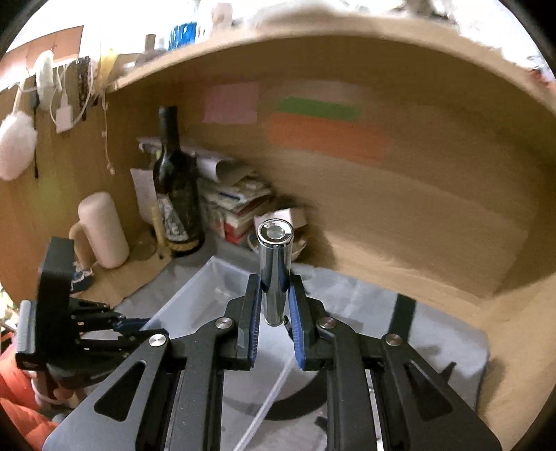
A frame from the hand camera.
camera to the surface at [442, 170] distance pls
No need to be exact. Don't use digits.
Twenty-four centimetres
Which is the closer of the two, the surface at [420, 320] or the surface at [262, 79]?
The surface at [420, 320]
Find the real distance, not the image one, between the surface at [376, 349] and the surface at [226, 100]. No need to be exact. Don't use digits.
Forty-seven centimetres
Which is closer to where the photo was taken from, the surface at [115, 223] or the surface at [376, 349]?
The surface at [376, 349]
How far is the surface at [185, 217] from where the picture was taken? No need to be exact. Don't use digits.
Thirty-three centimetres
